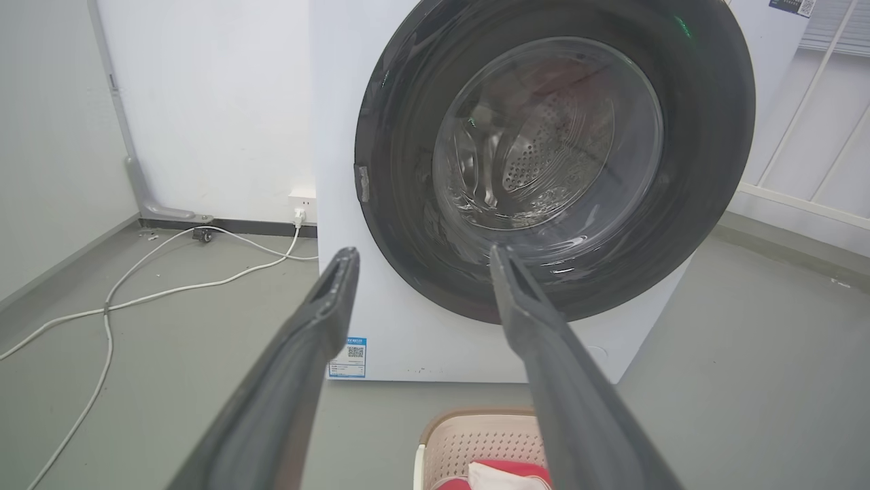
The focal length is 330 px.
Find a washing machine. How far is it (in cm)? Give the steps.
Pixel: (533, 124)
Endpoints: (317, 191), (734, 191)
Size in pixels = 734 - 317 = 417 px
Real size ≈ 55.6 cm
Distance = focal length · real size / size in pixels = 330 · 55.6 / 417 = 44.0 cm
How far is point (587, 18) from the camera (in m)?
0.352
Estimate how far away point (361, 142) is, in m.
0.397
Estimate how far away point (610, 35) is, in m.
0.362
